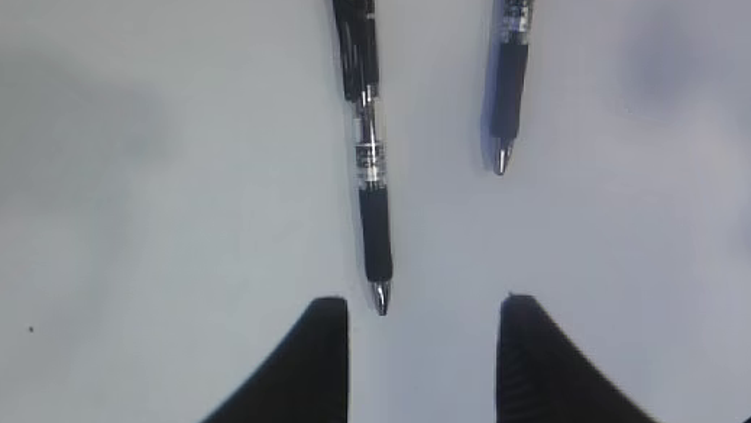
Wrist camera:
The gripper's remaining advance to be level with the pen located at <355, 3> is 17.6cm.
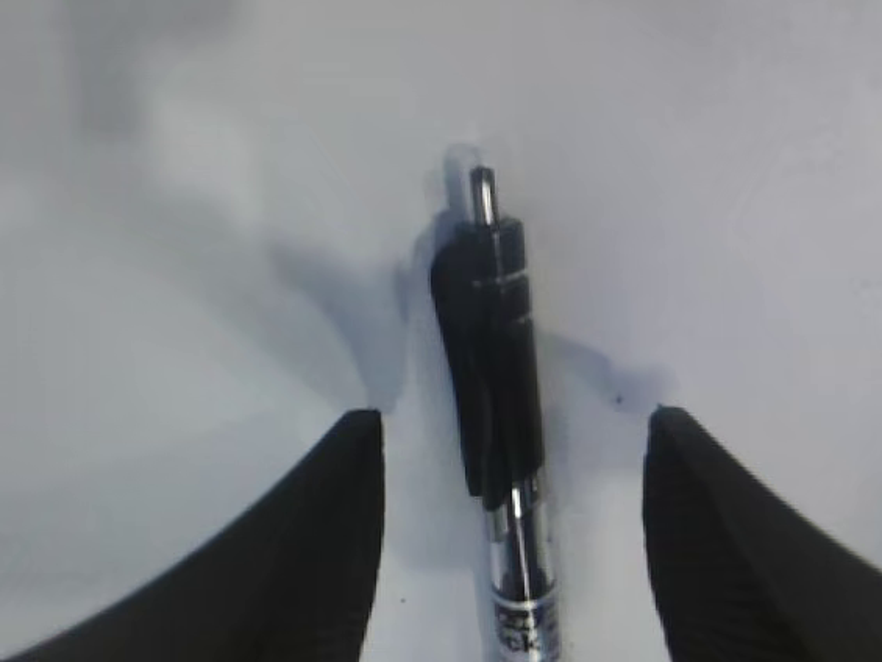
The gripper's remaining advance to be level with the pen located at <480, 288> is 1.1cm.
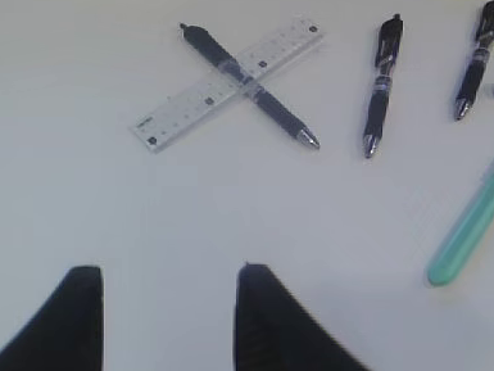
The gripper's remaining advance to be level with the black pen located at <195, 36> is 37.3cm.
